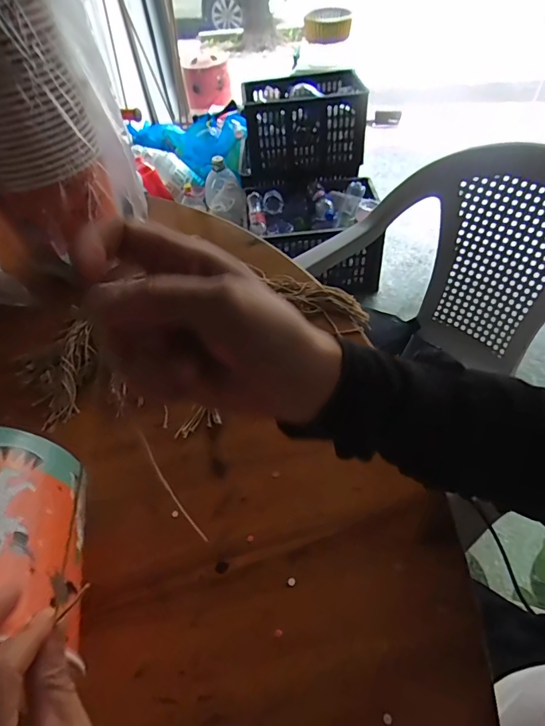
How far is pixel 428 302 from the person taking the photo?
3.140 feet

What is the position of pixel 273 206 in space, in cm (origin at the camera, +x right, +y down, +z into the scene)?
(0.5, -55.9, 153.5)

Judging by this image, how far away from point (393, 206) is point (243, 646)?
889 mm

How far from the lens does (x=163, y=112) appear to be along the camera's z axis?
237.9cm

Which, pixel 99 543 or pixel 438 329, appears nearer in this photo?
pixel 99 543

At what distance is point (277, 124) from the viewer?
4.981ft

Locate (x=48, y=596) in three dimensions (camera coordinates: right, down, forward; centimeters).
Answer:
(-12.6, 13.2, 24.3)

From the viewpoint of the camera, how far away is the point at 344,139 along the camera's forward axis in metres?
1.55

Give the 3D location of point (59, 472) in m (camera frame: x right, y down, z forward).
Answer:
(-0.151, 0.078, 0.307)

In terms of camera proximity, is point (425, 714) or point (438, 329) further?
point (438, 329)

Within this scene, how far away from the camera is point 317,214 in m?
1.52

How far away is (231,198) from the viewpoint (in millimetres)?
1584

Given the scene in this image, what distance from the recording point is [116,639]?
0.32 meters

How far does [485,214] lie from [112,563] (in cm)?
83.6

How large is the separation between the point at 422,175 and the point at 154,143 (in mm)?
1824

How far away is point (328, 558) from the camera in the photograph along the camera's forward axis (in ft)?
1.12

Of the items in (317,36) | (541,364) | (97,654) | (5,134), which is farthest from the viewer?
(317,36)

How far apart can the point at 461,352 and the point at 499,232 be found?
257 millimetres

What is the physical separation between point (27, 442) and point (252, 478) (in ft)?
0.59

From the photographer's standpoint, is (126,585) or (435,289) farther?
(435,289)

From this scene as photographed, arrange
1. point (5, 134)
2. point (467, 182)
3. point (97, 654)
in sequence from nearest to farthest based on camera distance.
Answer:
point (97, 654) → point (5, 134) → point (467, 182)

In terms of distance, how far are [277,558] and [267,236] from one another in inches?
50.70

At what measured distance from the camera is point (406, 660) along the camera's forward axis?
0.29 metres
